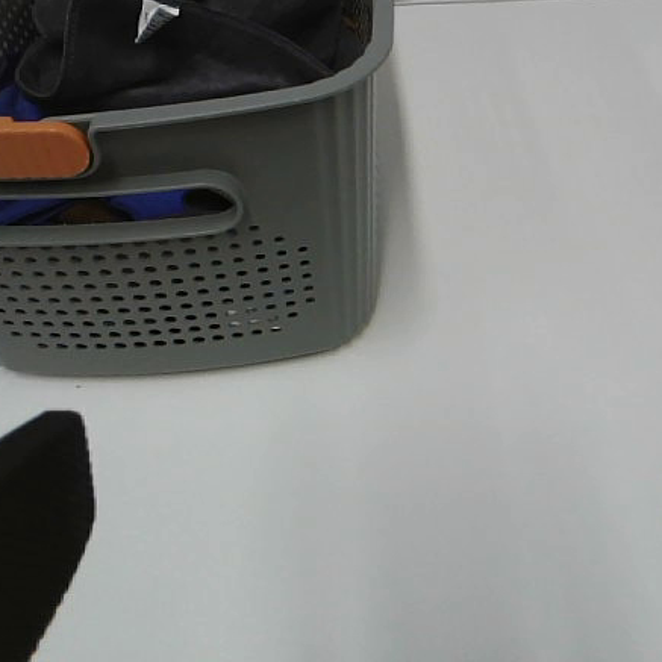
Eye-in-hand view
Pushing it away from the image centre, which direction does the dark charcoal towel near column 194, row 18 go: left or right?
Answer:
Left.
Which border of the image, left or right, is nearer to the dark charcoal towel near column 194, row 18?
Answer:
Left.
